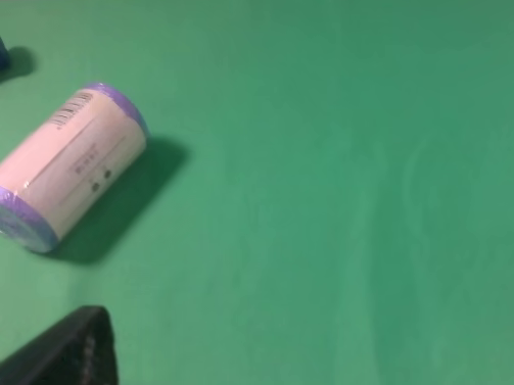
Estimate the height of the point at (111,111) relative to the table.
55 mm
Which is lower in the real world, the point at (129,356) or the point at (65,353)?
the point at (129,356)
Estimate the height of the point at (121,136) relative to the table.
41 mm
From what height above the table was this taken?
349 mm
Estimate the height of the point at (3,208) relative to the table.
50 mm
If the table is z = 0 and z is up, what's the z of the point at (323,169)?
0 mm
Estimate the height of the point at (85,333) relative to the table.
263 mm
